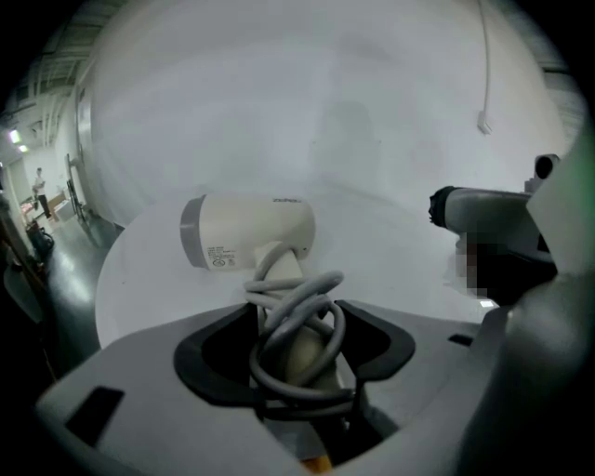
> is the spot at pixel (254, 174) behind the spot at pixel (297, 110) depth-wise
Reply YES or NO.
YES
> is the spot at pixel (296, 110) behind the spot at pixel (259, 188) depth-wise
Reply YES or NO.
NO
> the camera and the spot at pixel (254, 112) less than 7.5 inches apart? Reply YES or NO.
NO
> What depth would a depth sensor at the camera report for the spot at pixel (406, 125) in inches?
14.9 inches
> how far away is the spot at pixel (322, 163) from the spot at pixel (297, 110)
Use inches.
9.1 inches
